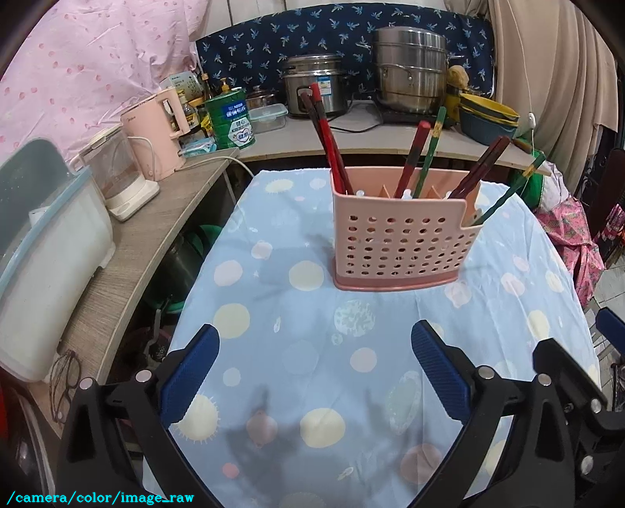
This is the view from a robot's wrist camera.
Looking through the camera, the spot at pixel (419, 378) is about 22.3 centimetres away.
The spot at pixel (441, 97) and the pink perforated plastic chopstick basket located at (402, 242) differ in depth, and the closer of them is the pink perforated plastic chopstick basket located at (402, 242).
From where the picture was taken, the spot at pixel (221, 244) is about 39.6 centimetres away.
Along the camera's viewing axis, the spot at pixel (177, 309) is 54.1 centimetres out.
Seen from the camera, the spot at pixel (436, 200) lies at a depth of 20.1 centimetres.
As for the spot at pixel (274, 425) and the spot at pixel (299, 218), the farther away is the spot at pixel (299, 218).
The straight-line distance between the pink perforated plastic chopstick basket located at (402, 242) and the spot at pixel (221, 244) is 29.5 centimetres.
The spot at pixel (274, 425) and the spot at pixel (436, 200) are 28.0 centimetres apart.
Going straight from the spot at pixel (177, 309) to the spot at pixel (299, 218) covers 40.5 centimetres.
